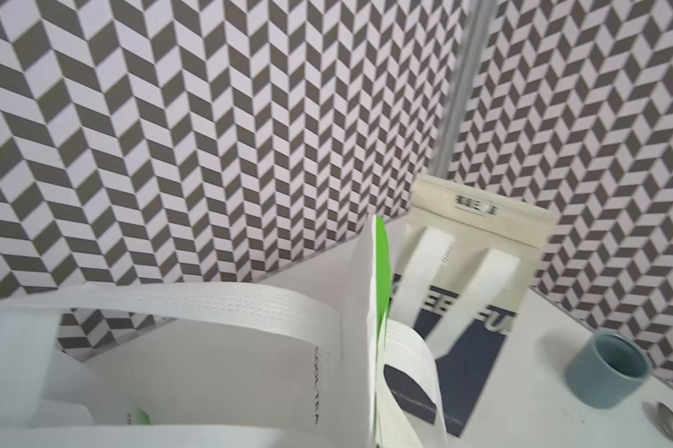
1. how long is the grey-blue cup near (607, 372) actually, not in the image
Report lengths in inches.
4.0in
